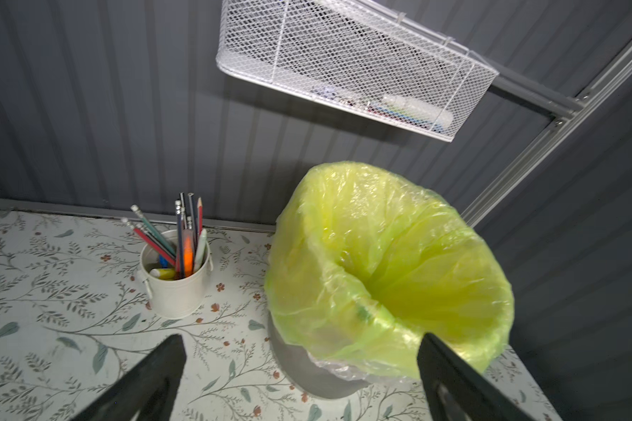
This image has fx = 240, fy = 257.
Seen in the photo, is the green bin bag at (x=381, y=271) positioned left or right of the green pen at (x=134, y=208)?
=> right
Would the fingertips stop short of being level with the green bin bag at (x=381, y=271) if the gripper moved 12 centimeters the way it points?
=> yes
